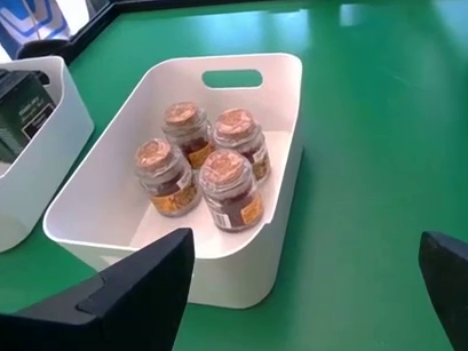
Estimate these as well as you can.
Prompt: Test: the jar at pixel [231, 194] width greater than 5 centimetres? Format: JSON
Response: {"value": false}

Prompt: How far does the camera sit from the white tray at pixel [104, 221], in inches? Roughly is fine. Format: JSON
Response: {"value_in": 11}

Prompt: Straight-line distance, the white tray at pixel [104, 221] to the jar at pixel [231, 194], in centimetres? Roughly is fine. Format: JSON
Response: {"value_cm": 10}

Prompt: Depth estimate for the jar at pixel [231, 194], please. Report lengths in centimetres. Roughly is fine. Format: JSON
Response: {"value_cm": 26}

